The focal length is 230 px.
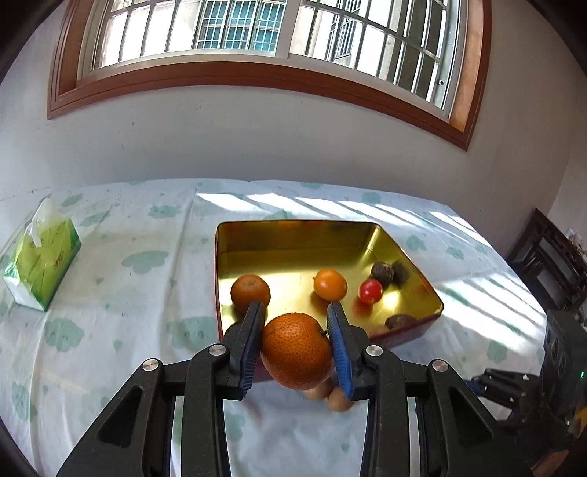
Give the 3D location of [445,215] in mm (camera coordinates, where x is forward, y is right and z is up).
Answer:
(582, 471, 102)

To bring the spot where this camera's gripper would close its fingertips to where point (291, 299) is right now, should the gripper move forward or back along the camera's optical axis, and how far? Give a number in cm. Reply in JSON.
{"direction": "forward", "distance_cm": 12.1}

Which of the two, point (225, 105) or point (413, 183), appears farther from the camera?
point (413, 183)

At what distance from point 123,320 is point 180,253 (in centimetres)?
12.2

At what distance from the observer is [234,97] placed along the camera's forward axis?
18.25 inches

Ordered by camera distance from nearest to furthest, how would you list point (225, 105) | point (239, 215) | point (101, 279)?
1. point (101, 279)
2. point (239, 215)
3. point (225, 105)

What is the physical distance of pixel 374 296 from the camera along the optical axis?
0.813 ft

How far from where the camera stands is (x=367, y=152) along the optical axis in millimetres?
629

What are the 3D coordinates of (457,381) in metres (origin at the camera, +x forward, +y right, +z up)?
(0.052, 0.056, -0.046)

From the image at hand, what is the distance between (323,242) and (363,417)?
0.777 feet

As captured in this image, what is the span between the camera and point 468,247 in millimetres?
448

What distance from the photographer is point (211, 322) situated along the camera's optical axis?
208 mm

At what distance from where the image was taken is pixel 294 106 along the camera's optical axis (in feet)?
1.675

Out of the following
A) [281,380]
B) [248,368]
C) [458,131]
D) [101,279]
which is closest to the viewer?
[248,368]

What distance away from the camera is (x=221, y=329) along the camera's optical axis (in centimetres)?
15.5

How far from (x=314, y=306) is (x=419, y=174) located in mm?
723

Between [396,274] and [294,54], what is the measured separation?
65.4cm

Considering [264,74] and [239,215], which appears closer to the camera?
[239,215]

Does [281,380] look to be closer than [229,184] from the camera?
Yes

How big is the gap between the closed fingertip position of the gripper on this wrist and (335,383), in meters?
0.093

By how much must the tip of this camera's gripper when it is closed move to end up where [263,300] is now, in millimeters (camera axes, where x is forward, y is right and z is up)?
(85, -29, -16)

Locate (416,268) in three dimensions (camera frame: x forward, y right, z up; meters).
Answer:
(0.256, 0.155, -0.026)

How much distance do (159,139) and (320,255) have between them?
0.526 meters

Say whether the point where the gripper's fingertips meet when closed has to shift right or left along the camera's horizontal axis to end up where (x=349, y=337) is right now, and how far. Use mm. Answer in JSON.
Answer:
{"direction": "right", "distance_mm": 22}

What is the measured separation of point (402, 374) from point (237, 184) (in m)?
0.461

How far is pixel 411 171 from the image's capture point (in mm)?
701

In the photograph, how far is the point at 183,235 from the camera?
0.304 metres
